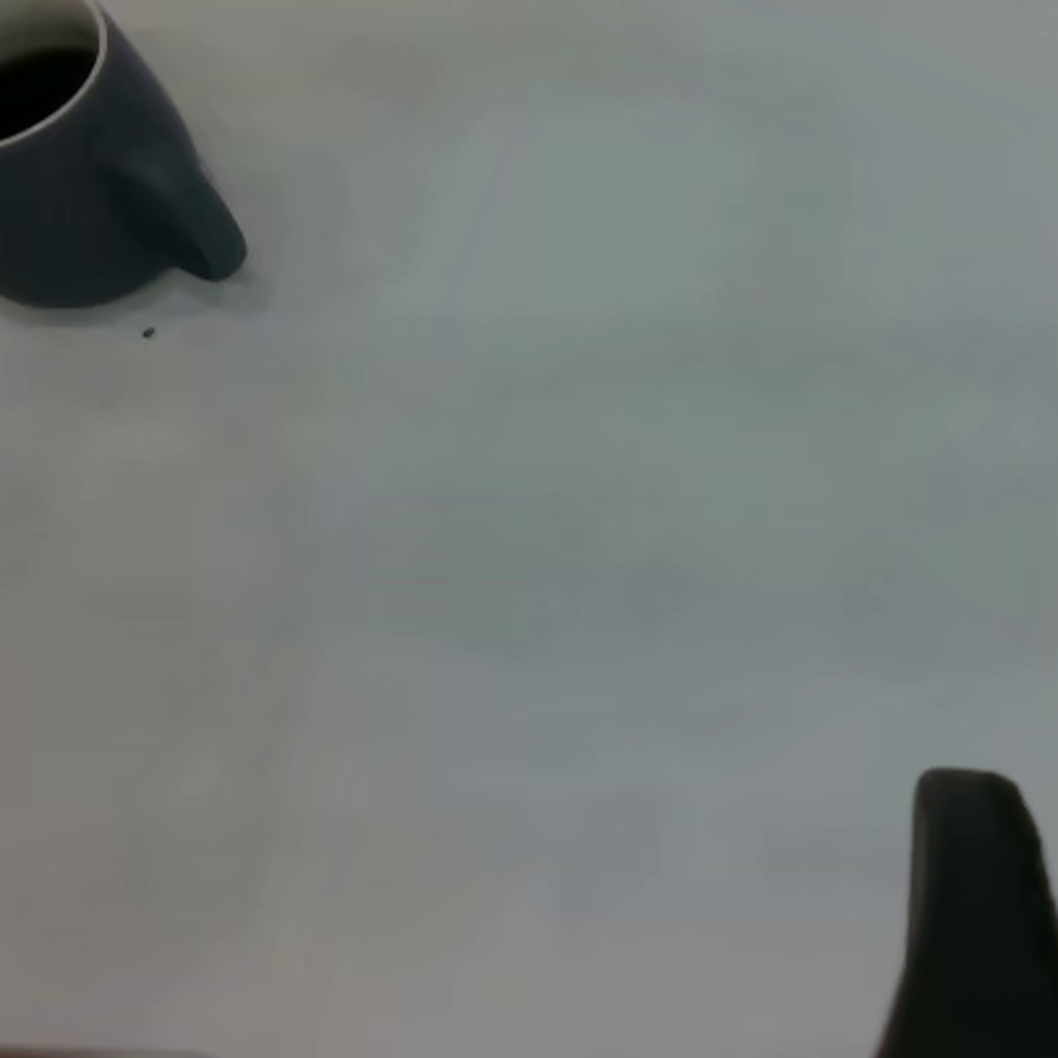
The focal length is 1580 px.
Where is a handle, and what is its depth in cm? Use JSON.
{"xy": [168, 199], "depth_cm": 48.3}
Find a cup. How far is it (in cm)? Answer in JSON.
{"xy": [40, 152], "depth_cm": 45.7}
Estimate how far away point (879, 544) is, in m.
0.470
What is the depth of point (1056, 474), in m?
0.480
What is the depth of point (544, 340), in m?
0.508
